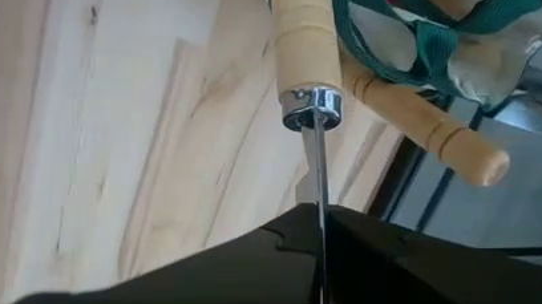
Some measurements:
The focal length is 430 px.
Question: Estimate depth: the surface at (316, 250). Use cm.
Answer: Its depth is about 7.1 cm.

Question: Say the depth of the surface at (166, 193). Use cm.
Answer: Looks like 31.4 cm.

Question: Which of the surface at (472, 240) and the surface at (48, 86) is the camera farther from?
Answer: The surface at (472, 240) is farther.

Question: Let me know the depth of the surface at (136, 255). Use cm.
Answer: I'd say 32.5 cm.

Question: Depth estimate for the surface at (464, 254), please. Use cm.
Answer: The depth is 6.6 cm.

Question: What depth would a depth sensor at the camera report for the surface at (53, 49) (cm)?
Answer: Its depth is about 23.6 cm.

